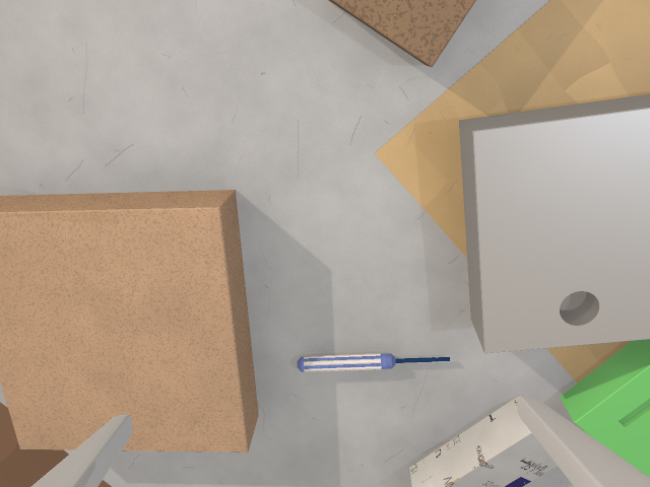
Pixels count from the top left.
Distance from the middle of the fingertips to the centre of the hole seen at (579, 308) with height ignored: 15 centimeters
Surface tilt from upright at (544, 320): 90°
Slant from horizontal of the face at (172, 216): 0°
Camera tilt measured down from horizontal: 69°
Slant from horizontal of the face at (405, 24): 0°
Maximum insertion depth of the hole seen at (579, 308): 2 centimeters
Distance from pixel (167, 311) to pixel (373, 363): 14 centimeters
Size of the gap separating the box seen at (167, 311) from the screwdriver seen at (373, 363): 3 centimeters
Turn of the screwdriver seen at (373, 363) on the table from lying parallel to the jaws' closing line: 3°
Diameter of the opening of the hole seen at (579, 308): 2 centimeters
